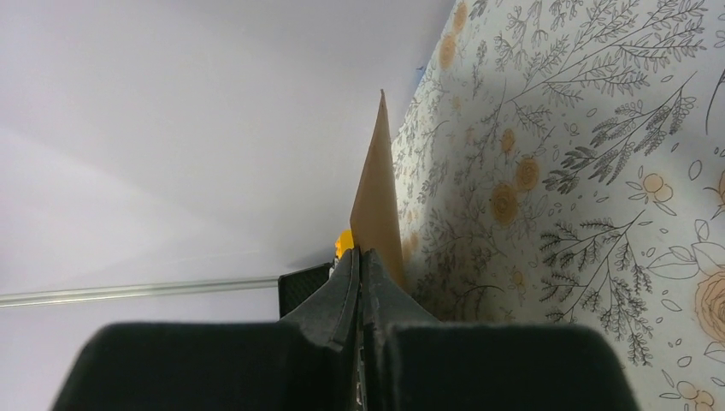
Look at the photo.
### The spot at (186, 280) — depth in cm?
106 centimeters

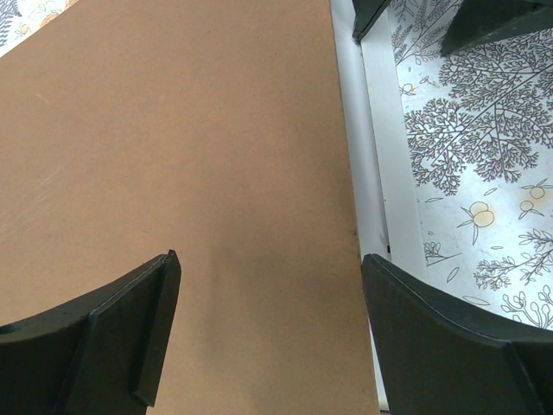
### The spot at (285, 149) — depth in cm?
23 centimeters

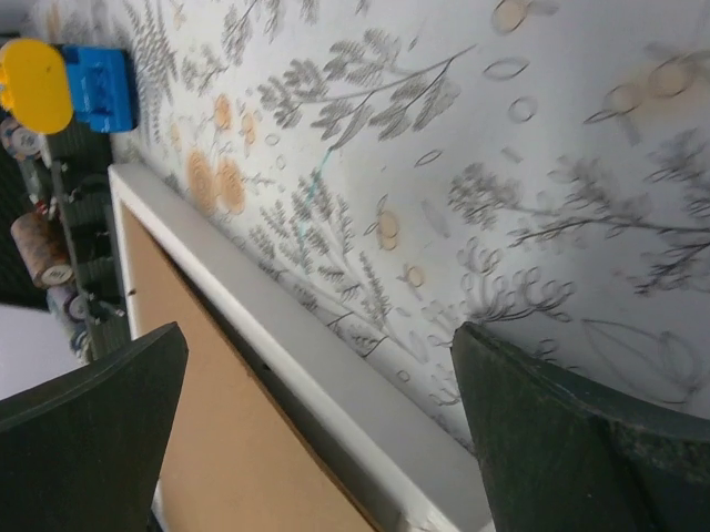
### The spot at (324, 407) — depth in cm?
18 centimeters

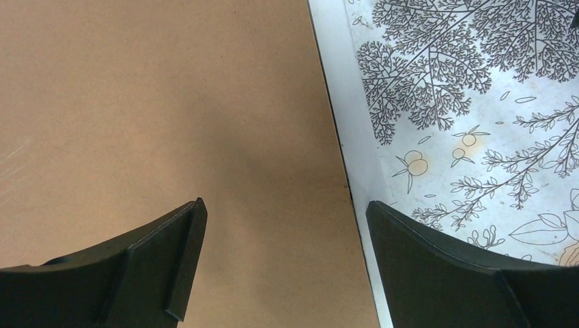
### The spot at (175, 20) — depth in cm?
18 centimeters

